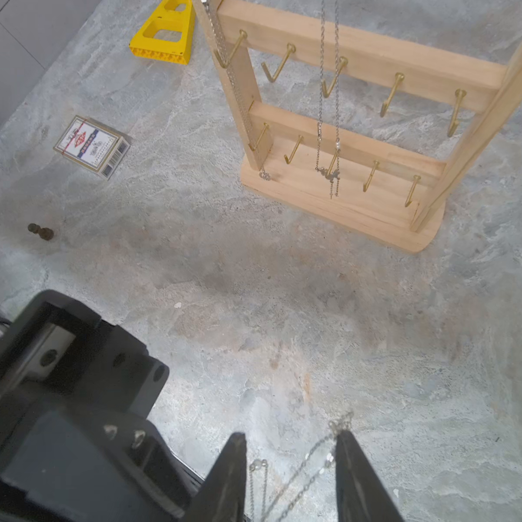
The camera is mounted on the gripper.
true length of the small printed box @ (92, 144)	3.7 in.
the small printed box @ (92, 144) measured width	2.4 in.
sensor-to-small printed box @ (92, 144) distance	16.6 in.
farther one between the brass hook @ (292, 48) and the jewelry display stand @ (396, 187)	The jewelry display stand.
